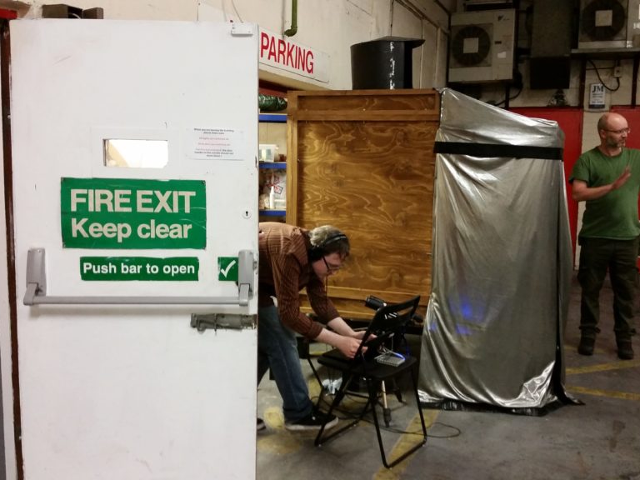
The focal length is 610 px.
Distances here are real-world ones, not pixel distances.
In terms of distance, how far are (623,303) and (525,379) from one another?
1.32 metres

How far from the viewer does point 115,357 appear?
6.71 ft

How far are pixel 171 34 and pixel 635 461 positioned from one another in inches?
110

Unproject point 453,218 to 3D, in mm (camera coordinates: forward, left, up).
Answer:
(3335, -730, 116)

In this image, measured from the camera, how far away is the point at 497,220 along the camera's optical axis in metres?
3.32

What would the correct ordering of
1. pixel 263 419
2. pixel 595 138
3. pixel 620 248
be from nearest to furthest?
pixel 263 419 < pixel 620 248 < pixel 595 138

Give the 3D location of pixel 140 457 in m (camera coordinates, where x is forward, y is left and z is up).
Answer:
(2.08, 0.61, -0.74)

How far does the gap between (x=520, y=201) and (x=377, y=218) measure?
2.62ft

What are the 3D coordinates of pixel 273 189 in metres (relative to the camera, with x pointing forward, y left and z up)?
(4.05, 0.31, 0.33)

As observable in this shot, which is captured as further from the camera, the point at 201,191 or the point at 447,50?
the point at 447,50

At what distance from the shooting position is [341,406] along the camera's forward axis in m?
3.52

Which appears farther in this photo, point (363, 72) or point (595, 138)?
point (595, 138)

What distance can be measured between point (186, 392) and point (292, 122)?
1.99 m

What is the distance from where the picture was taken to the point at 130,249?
1.99 metres

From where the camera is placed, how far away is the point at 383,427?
3.22 metres

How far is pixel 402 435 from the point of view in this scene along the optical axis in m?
3.13

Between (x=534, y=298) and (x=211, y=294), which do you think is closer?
(x=211, y=294)

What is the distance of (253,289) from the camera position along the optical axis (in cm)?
202

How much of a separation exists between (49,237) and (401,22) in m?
5.37

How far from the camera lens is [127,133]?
195 centimetres

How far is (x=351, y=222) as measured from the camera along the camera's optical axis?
11.8ft

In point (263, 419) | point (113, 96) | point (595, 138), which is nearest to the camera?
point (113, 96)

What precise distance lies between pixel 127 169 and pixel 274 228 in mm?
1017
